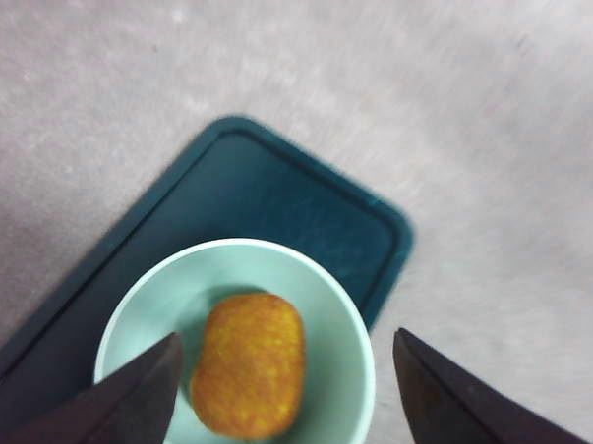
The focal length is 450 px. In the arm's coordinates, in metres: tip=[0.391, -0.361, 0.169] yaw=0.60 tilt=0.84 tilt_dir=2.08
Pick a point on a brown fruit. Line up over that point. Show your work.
Brown fruit: pixel (248, 377)
Going straight down, the gripper lands at: (274, 393)
Error right in the picture ~ -0.011 m
Error up in the picture ~ 0.007 m
Picture right, in the arm's axes = (cos(yaw), sin(yaw)) = (cos(0.60), sin(0.60)) = (0.825, 0.565)
Picture up, in the arm's axes = (-sin(yaw), cos(yaw)) = (-0.565, 0.825)
Move = error right * picture right + error up * picture up = -0.011 * (0.825, 0.565) + 0.007 * (-0.565, 0.825) = (-0.013, 0.000) m
Goal = tip + move = (0.391, -0.361) + (-0.013, 0.000) = (0.378, -0.361) m
Distance to move = sqrt((-0.013)**2 + 0.000**2) = 0.013 m
Already lined up (within 0.02 m)? 0.013 < 0.02, so yes
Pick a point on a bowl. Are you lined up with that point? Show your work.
Bowl: pixel (174, 297)
Going straight down, the gripper lands at: (274, 393)
Error right in the picture ~ -0.051 m
Error up in the picture ~ 0.049 m
Picture right, in the arm's axes = (cos(yaw), sin(yaw)) = (cos(0.60), sin(0.60)) = (0.825, 0.565)
Picture up, in the arm's axes = (-sin(yaw), cos(yaw)) = (-0.565, 0.825)
Move = error right * picture right + error up * picture up = -0.051 * (0.825, 0.565) + 0.049 * (-0.565, 0.825) = (-0.070, 0.012) m
Goal = tip + move = (0.391, -0.361) + (-0.070, 0.012) = (0.321, -0.349) m
Distance to move = sqrt((-0.070)**2 + 0.012**2) = 0.071 m
Lined up (within 0.02 m)? 0.071 >= 0.02, so no
